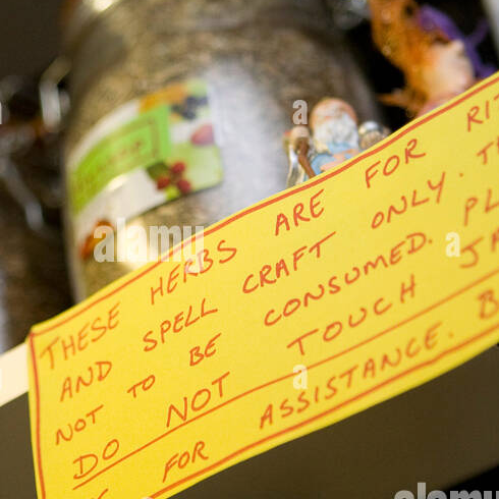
How far is the jar of seeds seen at (186, 79) from me, looking through this camera in metres?
0.668 m
distance from the jar of seeds seen at (186, 79) to the handwritten note card seen at (373, 270) in metres?
0.140 m
If I'm looking through this camera, how far away is the small figurine seen at (328, 140) in metres?
0.633 m
How far away from the viewer does the surface at (193, 358) sit in metres?
0.578 m
Calculate the distance from the surface at (205, 28) to the small figurine seen at (328, 140). Use metres.
0.079 m
